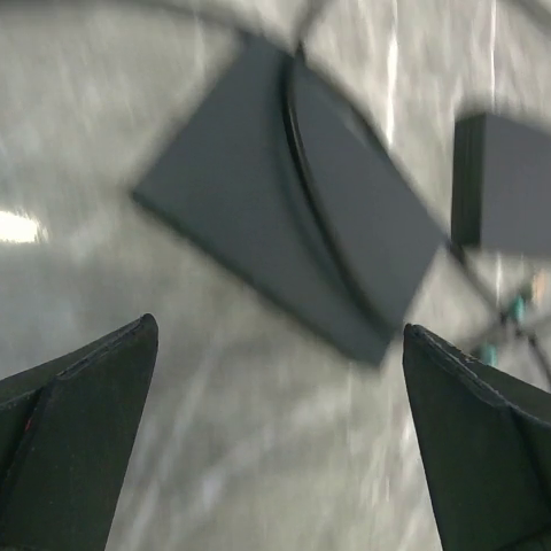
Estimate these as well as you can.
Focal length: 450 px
When adding a border on one side to centre the switch box located at [529, 185], which side is left without a border, right or left?
Left.
To move the switch box located at [529, 185] off the picture by the shortest route, should it be slid right or left?
Right.
